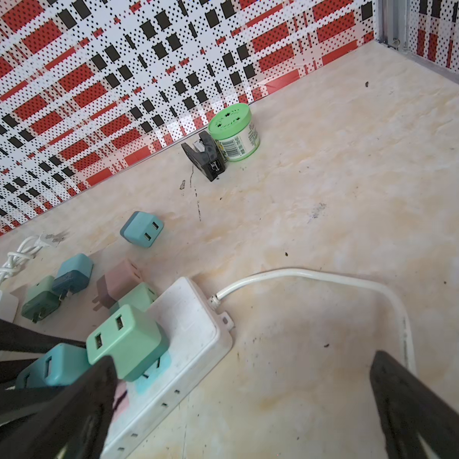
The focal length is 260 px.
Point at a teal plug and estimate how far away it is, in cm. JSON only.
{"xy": [129, 338], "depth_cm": 18.4}
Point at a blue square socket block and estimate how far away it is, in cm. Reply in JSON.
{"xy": [142, 228], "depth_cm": 34.7}
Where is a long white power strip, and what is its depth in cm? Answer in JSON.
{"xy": [196, 329], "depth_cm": 21.2}
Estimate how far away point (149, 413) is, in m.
0.19
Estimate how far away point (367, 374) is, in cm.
17.3
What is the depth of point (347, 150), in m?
0.31
